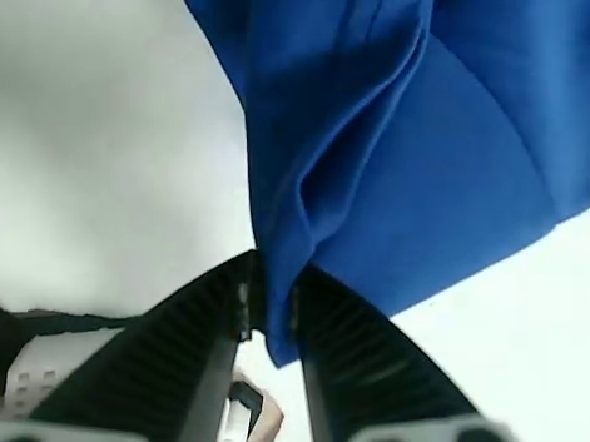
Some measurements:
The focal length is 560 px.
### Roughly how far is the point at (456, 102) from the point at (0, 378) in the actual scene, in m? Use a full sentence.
As the crow flies, the point at (456, 102) to the point at (0, 378) is 0.220 m.

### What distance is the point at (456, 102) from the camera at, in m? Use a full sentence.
Measured from the camera, the point at (456, 102) is 0.164 m away.

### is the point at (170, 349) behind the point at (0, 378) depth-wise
Nope.

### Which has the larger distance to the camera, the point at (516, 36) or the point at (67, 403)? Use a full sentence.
For the point at (516, 36) versus the point at (67, 403), the deeper object is the point at (516, 36).

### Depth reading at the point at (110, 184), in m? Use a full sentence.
The point at (110, 184) lies at roughly 0.196 m from the camera.

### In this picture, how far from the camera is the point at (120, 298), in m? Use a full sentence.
Relative to the camera, the point at (120, 298) sits at a depth of 0.222 m.

